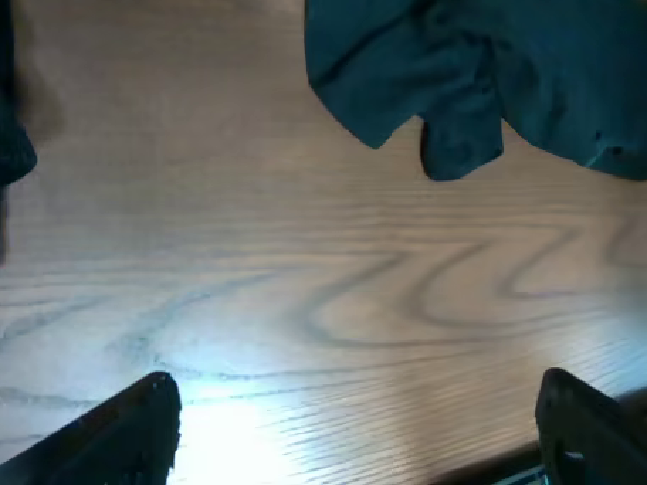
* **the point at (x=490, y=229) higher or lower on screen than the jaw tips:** Higher.
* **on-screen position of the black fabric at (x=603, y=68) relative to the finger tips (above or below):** Above.
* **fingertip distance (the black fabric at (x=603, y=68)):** 17.6in.
